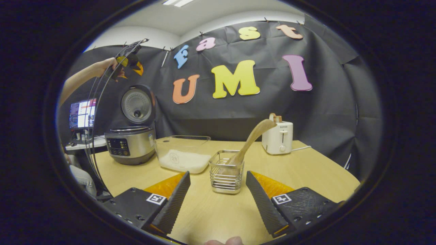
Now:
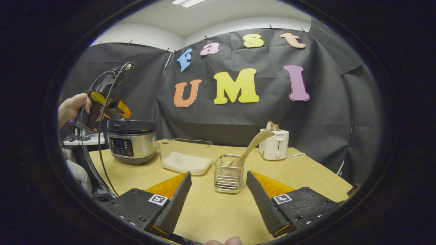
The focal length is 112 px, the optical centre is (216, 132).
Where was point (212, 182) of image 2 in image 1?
[209, 182]
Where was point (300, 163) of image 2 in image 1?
[306, 157]
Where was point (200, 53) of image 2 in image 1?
[196, 48]
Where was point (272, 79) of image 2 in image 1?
[272, 70]
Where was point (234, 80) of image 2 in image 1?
[232, 72]
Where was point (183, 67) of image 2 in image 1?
[180, 64]
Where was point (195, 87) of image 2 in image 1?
[193, 83]
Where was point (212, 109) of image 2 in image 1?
[212, 104]
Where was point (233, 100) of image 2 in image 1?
[232, 93]
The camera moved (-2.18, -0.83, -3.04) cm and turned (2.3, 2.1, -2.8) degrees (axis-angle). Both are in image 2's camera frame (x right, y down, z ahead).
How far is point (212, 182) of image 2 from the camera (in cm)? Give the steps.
In image 1: (209, 182)
Lens distortion: too large to triangulate
Depth ≈ 32.5 cm
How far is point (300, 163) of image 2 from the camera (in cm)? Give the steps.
In image 1: (306, 157)
Lens distortion: too large to triangulate
Depth ≈ 41.1 cm
